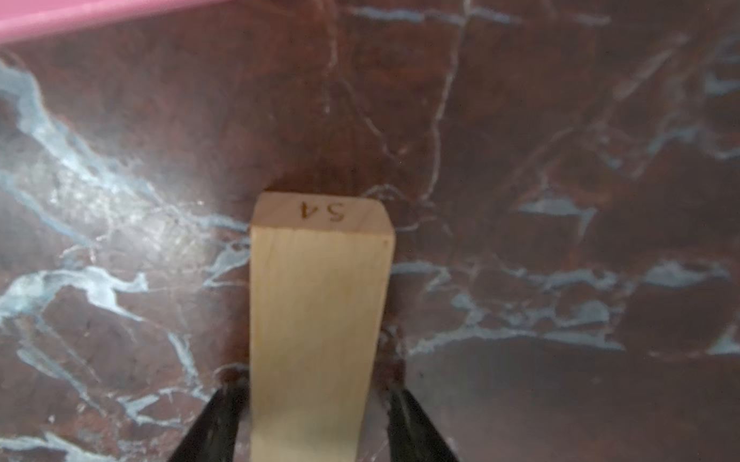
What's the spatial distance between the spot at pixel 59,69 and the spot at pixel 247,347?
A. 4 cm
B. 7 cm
B
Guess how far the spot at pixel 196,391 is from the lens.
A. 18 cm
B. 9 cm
B
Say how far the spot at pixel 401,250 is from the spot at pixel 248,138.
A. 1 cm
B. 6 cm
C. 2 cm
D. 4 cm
D
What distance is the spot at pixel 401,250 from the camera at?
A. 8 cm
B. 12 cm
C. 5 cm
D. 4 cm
A
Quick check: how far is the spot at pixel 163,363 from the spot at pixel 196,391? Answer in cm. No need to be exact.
1 cm
